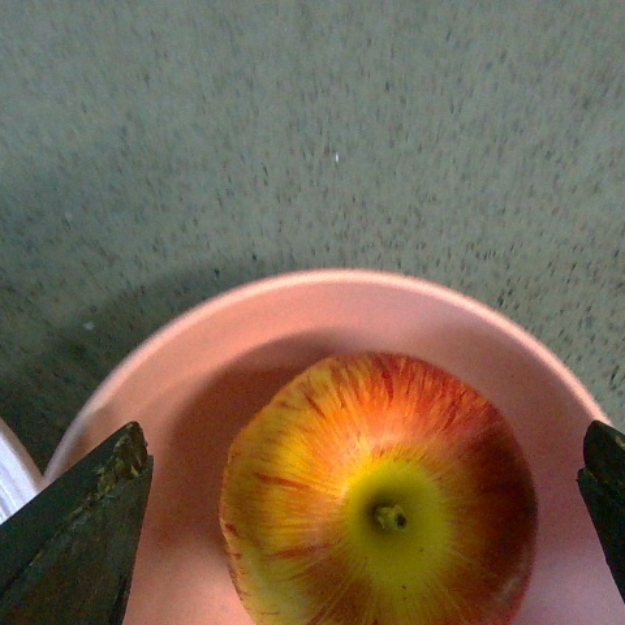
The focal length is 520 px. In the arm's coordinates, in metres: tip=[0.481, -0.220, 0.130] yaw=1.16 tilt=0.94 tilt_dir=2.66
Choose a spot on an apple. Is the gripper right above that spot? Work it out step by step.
Apple: at (378, 501)
Spot straight below the gripper: (352, 431)
Gap right in the picture ≈ 0.006 m
Gap up in the picture ≈ -0.013 m
Picture right, in the arm's axes = (cos(yaw), sin(yaw)) = (cos(1.16), sin(1.16)) = (0.399, 0.917)
Picture up, in the arm's axes = (-sin(yaw), cos(yaw)) = (-0.917, 0.399)
Move = gap right × picture right + gap up × picture up = 0.006 × (0.399, 0.917) + (-0.013) × (-0.917, 0.399) = (0.014, 0.000) m
Target = tip + move = (0.481, -0.220) + (0.014, 0.000) = (0.495, -0.220) m
Length of the move = √(0.014² + 0.000²) = 0.014 m
Lined up (within 0.02 m)? 0.014 < 0.02, so yes
